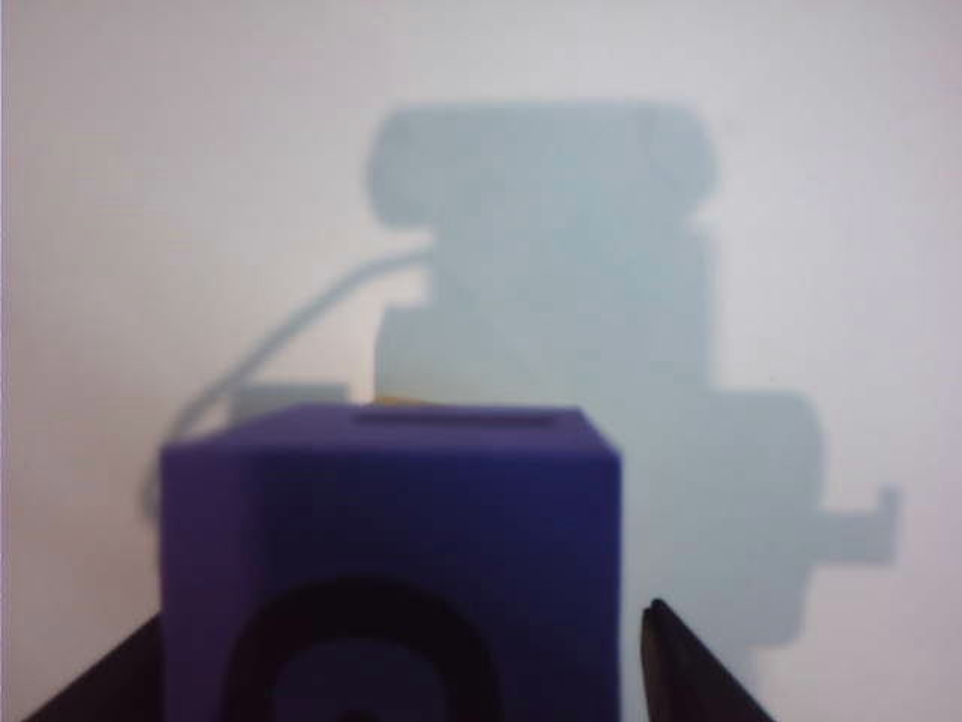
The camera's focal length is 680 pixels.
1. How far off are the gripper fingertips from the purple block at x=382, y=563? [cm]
2.5cm.
